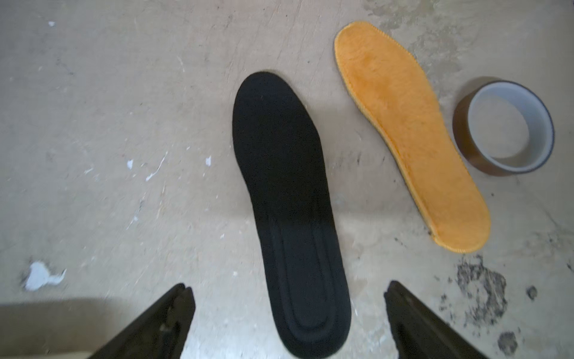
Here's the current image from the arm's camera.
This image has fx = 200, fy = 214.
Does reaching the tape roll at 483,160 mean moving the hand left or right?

The answer is right.

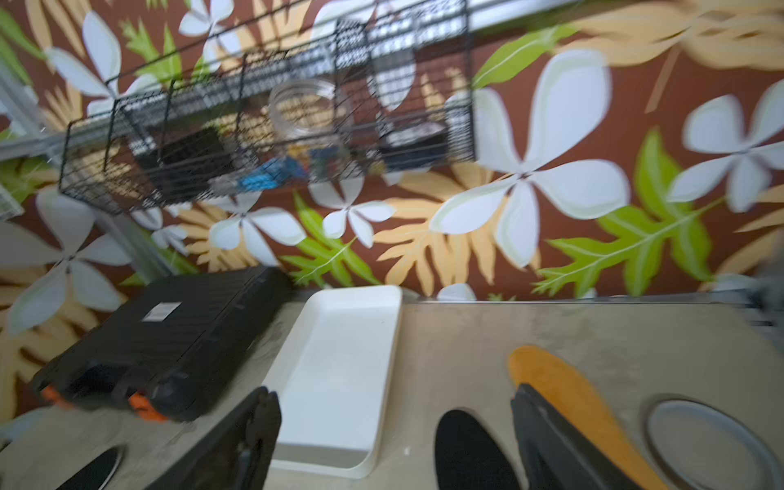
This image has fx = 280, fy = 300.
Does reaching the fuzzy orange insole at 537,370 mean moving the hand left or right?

The answer is right.

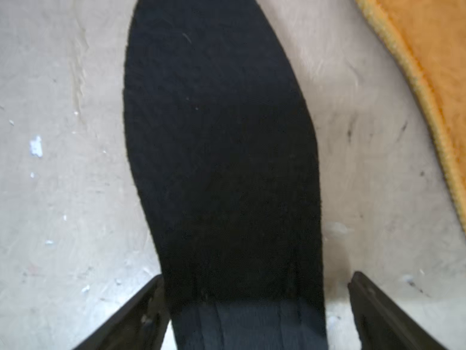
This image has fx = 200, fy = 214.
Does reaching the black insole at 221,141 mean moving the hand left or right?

The answer is left.

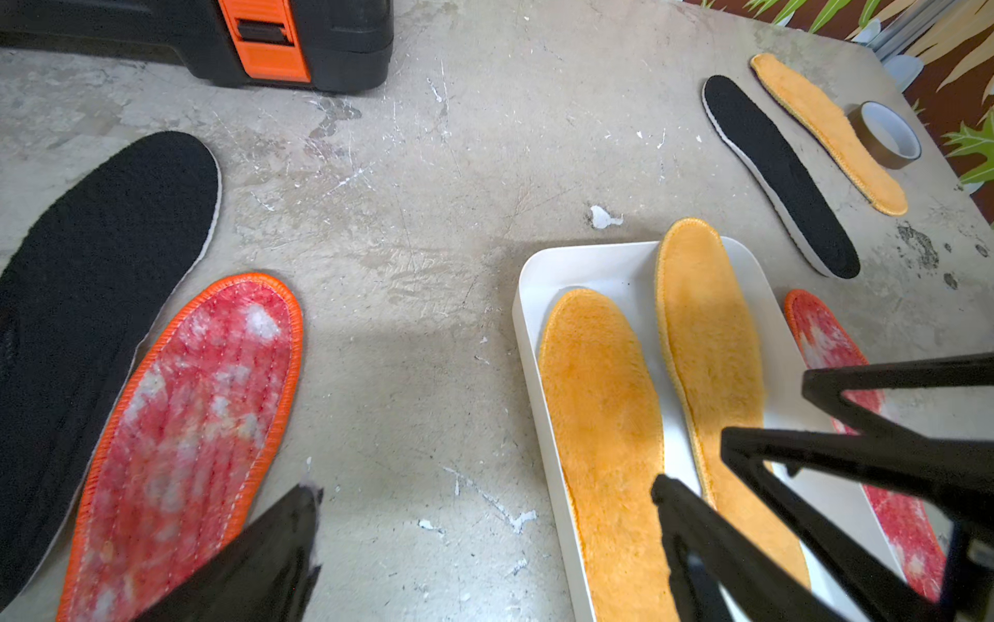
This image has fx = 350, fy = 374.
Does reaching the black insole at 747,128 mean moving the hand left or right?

The answer is right.

